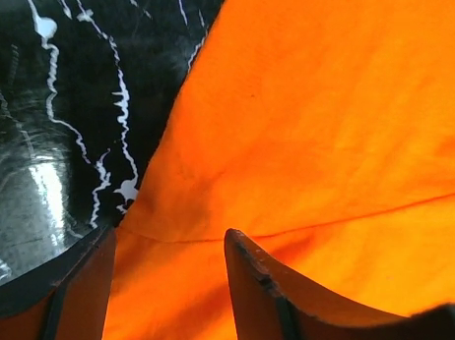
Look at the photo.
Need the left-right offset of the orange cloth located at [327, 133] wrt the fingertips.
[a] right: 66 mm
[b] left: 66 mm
a

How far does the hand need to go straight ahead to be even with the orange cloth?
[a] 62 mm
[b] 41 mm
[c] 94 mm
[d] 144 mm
b

